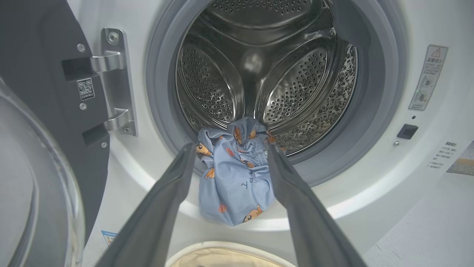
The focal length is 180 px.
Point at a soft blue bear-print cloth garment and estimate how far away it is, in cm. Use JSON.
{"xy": [236, 188], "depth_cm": 29.4}
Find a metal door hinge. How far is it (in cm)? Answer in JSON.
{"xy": [109, 64], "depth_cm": 19.9}
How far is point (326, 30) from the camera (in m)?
0.512
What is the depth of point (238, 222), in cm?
29.0
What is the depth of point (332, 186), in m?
0.320
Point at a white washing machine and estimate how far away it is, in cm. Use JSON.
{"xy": [374, 147], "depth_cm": 27.5}
